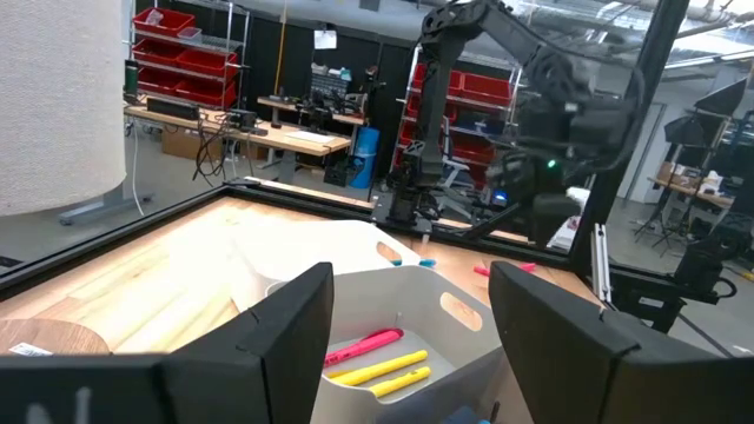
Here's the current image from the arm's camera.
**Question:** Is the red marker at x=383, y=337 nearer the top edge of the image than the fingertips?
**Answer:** No.

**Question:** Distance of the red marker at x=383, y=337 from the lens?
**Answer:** Relative to the camera, the red marker at x=383, y=337 sits at a depth of 40.5 cm.

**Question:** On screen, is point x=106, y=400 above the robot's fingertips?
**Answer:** No.

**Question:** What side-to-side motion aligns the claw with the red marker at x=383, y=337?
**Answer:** Relative to the jaws, the side-to-side position of the red marker at x=383, y=337 is 0.8 cm to the left.

